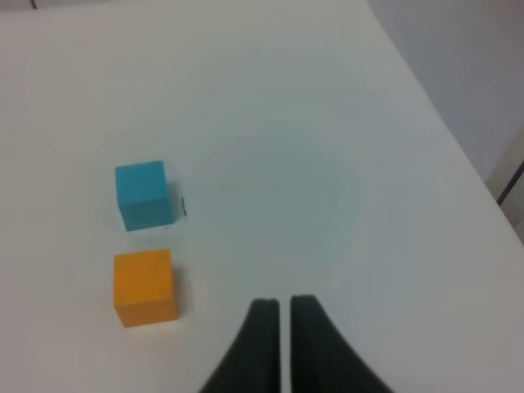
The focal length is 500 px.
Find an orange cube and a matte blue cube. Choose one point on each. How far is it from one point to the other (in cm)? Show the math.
Orange cube: at (144, 299), depth ≈ 34.9 cm
Matte blue cube: at (142, 191), depth ≈ 40.3 cm
Gap in the image plane ≈ 7.7 cm
Depth gap = 40.3 − 34.9 = 5.4 cm
Distance = √(gap in the image plane² + depth gap²) = √(7.7² + 5.4²) = 9.4 cm
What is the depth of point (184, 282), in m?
0.399
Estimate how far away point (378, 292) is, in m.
0.397
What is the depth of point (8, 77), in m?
0.555
